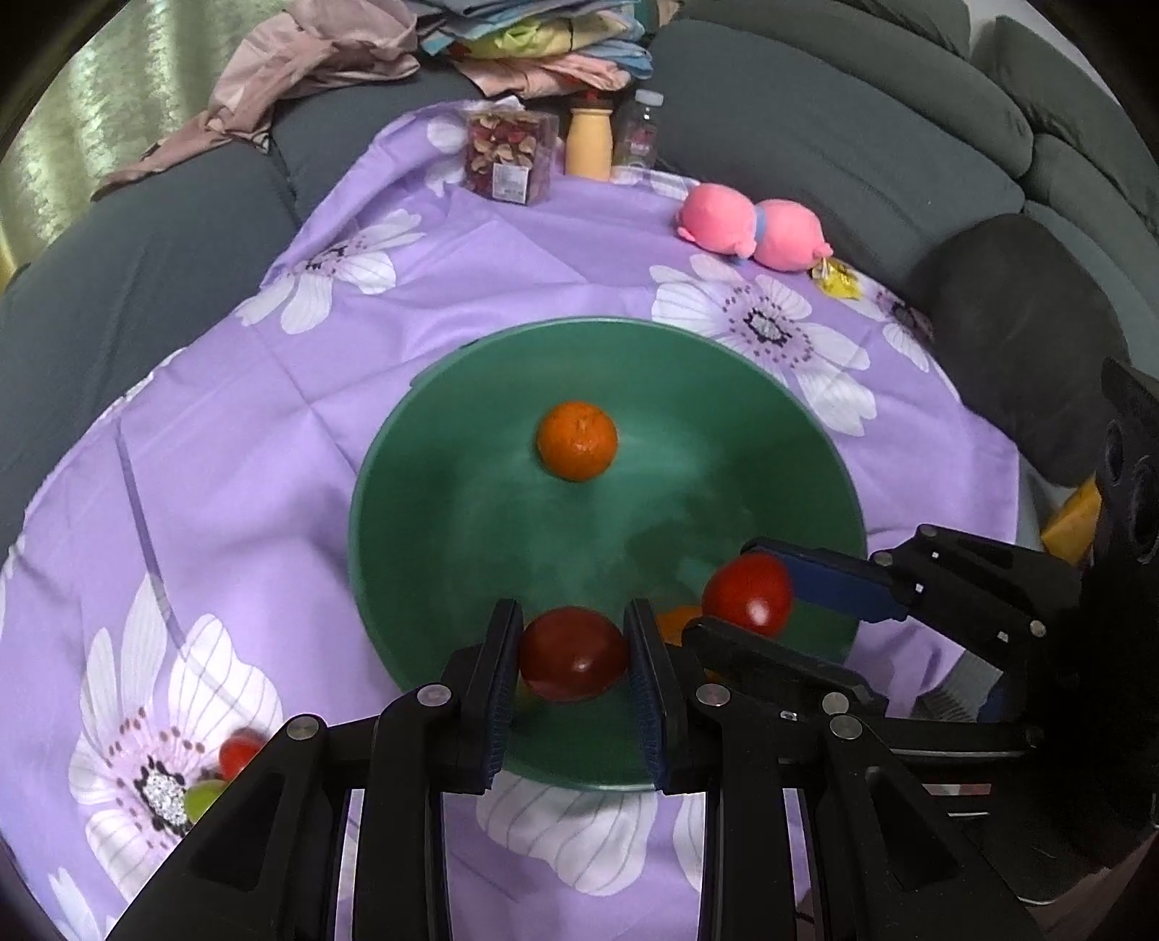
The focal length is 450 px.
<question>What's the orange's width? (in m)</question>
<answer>0.044m.</answer>
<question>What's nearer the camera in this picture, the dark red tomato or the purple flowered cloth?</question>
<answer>The dark red tomato.</answer>
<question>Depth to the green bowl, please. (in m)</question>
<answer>0.211m.</answer>
